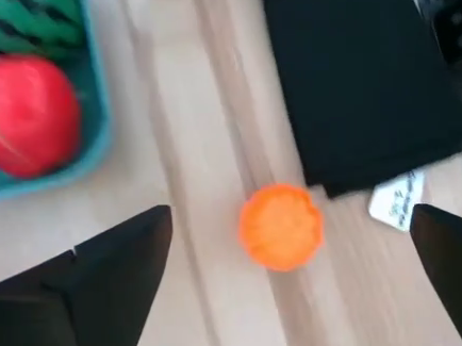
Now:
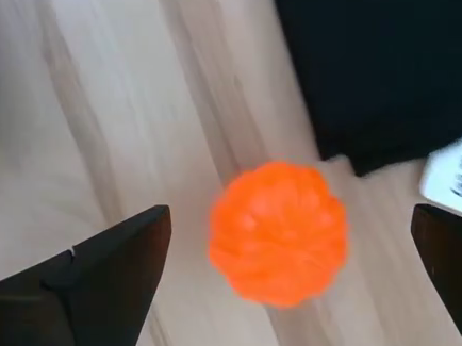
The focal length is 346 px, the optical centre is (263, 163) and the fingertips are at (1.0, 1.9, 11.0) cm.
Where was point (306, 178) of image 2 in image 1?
[298, 193]
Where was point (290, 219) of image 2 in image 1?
[288, 215]
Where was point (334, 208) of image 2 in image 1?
[315, 212]
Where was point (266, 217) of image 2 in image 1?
[273, 213]
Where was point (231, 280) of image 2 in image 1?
[253, 252]
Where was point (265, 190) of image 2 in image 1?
[273, 198]
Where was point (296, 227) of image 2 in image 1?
[292, 220]
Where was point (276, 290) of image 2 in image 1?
[278, 259]
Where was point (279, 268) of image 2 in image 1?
[281, 245]
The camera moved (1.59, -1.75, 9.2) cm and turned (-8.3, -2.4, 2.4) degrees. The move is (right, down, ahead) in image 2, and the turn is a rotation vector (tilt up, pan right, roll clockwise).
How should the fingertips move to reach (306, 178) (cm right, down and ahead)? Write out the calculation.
Match in image 1: (298, 193)
Lens distortion: small
Without the rotation = (298, 193) rotated by (8.3, 2.4, -2.4) degrees = (313, 141)
Shift in y = 141 − 178 = -37 px
Pixels from centre = 141 − 163 = -22 px
Depth = (focal length × move down − pixels from centre × move ahead) ÷ shift = (346 × (-1.75) − (-22) × 9.2) ÷ (-37) = (-605.5 − (-202.4)) ÷ (-37) = -403.1 ÷ (-37) = 10.9 cm
Right of the camera = (x − centre x) × depth ÷ focal length = (306 − 263) × 10.9 ÷ 346 = 1.4 cm
Down from the camera = (y − centre y) × depth ÷ focal length = (178 − 163) × 10.9 ÷ 346 = 0.5 cm
Offset = (right, down, depth) − fingertips = (1.4, 0.5, 10.9) − (1.0, 1.9, 11.0) = (0.4, -1.4, -0.1) cm
Between the fingers? maybe
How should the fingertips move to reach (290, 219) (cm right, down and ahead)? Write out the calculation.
Match in image 1: (288, 215)
Lens distortion: small
Without the rotation = (288, 215) rotated by (8.3, 2.4, -2.4) degrees = (303, 163)
Shift in y = 163 − 219 = -56 px
Pixels from centre = 163 − 163 = 0 px
Depth = (focal length × move down − pixels from centre × move ahead) ÷ shift = (346 × (-1.75) − 0 × 9.2) ÷ (-56) = (-605.5 − 0) ÷ (-56) = -605.5 ÷ (-56) = 10.8 cm
Right of the camera = (x − centre x) × depth ÷ focal length = (290 − 263) × 10.8 ÷ 346 = 0.8 cm
Down from the camera = (y − centre y) × depth ÷ focal length = (219 − 163) × 10.8 ÷ 346 = 1.7 cm
Offset = (right, down, depth) − fingertips = (0.8, 1.7, 10.8) − (1.0, 1.9, 11.0) = (-0.2, -0.2, -0.2) cm
Between the fingers? yes
